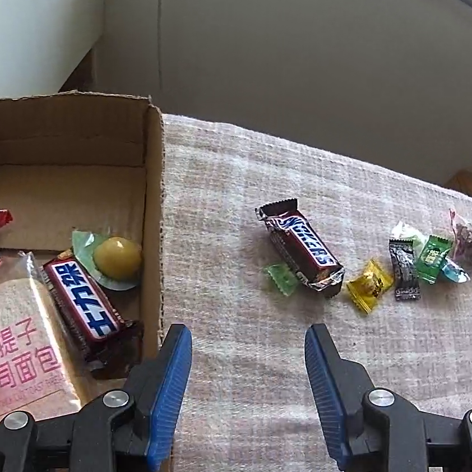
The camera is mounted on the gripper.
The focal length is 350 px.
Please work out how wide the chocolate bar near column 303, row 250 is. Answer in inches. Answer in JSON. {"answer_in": 1.2}
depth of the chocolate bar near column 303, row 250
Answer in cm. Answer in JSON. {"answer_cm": 23.5}
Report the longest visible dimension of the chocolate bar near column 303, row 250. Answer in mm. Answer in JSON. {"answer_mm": 82}
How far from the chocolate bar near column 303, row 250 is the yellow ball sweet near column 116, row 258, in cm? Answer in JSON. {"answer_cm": 12.3}
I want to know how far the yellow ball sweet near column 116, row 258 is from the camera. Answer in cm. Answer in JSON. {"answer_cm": 19.5}
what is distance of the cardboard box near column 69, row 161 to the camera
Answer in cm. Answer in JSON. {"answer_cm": 24.0}
